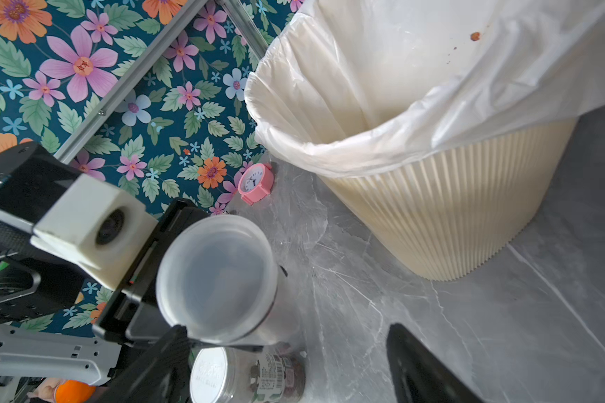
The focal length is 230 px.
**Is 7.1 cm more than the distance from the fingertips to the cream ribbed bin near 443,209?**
No.

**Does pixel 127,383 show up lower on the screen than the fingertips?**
Yes.

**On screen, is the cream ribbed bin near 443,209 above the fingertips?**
Yes.

